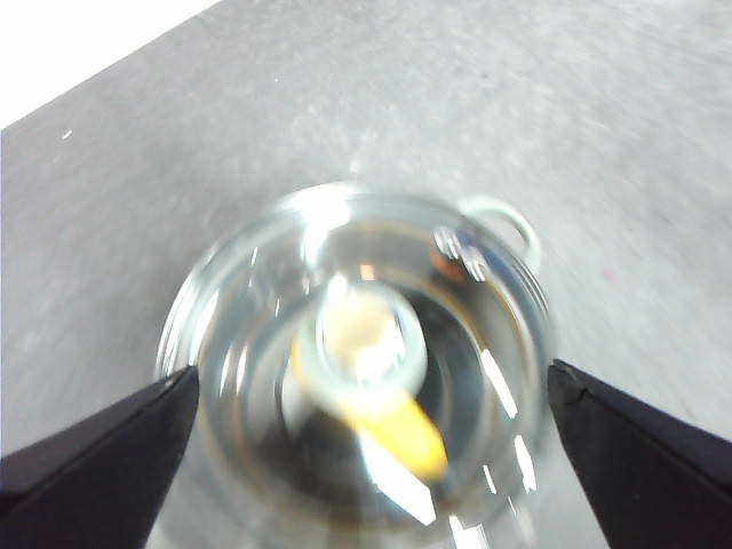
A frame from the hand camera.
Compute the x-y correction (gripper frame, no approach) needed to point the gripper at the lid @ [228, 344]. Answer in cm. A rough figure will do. left: 10 cm; down: 10 cm
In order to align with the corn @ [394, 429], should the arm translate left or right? right
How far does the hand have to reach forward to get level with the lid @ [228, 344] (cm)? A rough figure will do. ~21 cm
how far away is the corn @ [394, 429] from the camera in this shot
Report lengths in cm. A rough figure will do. ~35 cm
